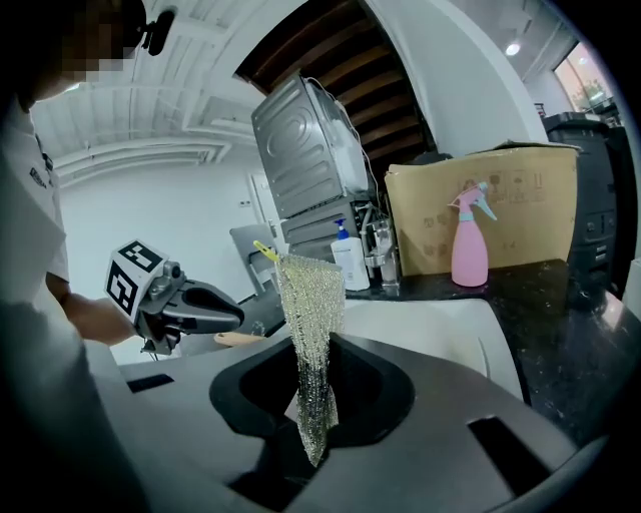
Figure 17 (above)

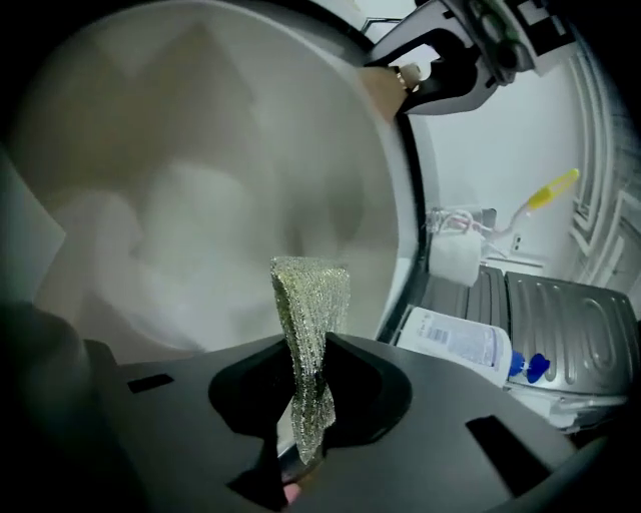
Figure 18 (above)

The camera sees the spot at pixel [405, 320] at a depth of 6.9 inches.
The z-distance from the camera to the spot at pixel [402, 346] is 6.0 inches.
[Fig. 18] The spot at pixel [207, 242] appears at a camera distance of 4.1 inches.
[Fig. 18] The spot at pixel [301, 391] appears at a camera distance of 3.0 inches.
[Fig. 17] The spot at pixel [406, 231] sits 14.4 inches from the camera.
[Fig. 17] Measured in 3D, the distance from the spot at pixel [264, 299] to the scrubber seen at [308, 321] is 20.4 inches.
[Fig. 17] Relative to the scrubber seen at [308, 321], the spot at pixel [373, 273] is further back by 13.9 inches.
